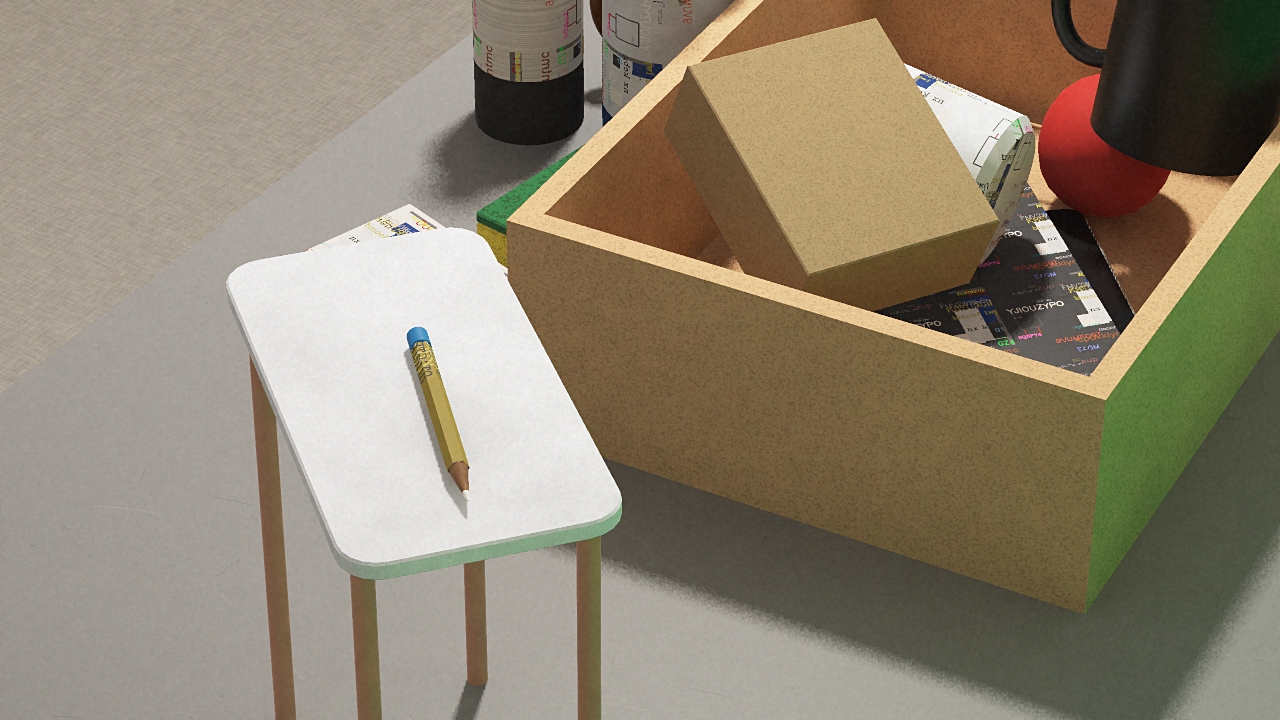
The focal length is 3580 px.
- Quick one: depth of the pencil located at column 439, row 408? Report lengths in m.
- 1.35 m
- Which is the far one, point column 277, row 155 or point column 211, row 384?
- point column 277, row 155
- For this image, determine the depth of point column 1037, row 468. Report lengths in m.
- 1.59 m
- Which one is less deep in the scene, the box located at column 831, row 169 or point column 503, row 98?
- the box located at column 831, row 169
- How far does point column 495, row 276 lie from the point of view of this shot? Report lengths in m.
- 1.44 m
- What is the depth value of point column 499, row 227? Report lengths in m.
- 1.84 m
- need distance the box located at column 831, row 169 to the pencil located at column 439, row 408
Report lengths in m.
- 0.37 m
